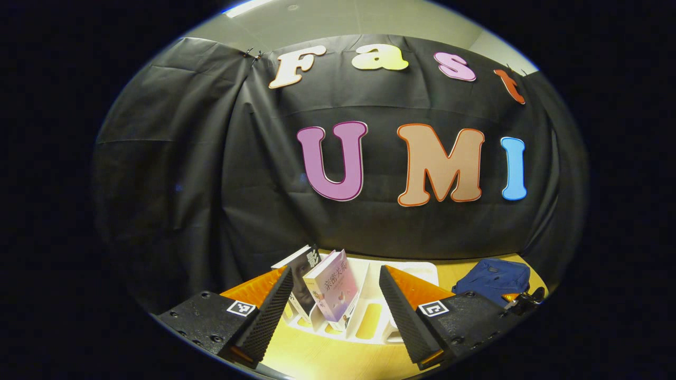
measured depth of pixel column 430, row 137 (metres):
0.474
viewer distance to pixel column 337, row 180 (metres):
0.623
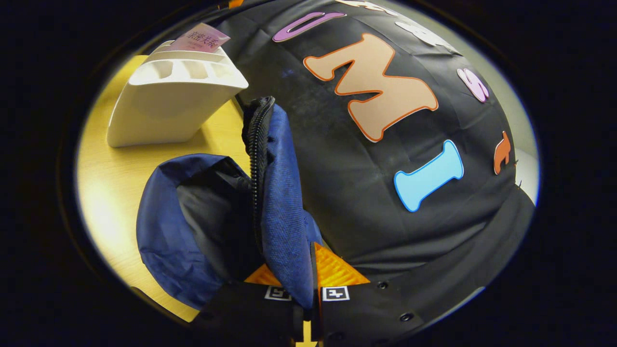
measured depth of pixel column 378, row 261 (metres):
0.523
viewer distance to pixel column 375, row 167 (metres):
0.438
